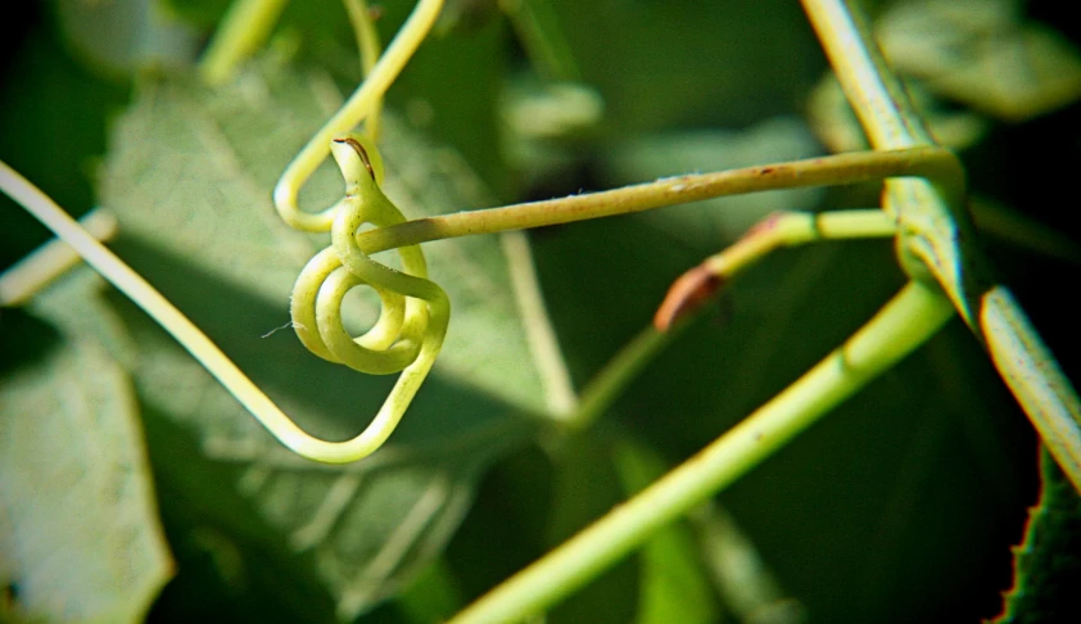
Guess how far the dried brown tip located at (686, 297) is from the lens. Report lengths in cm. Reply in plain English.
The distance between the lens and the dried brown tip located at (686, 297) is 10.1 centimeters.
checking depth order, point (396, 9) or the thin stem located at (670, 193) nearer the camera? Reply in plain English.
For point (396, 9) versus the thin stem located at (670, 193), closer to the camera is the thin stem located at (670, 193).
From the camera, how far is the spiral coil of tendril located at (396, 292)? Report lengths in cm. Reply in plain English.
Looking through the camera, the spiral coil of tendril located at (396, 292) is about 7.8 centimeters away.
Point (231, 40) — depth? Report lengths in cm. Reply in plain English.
Looking through the camera, point (231, 40) is about 13.0 centimeters away.
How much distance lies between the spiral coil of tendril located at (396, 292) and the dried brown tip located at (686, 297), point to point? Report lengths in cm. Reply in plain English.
The dried brown tip located at (686, 297) lies at a distance from the spiral coil of tendril located at (396, 292) of about 3.1 centimeters.
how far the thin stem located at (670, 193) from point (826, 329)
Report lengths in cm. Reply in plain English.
The actual distance between the thin stem located at (670, 193) and point (826, 329) is close to 5.1 centimeters.
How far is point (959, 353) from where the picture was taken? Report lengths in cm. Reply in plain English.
Point (959, 353) sits 11.9 centimeters from the camera.
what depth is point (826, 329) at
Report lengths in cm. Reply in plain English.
From the lens, point (826, 329) is about 12.4 centimeters away.
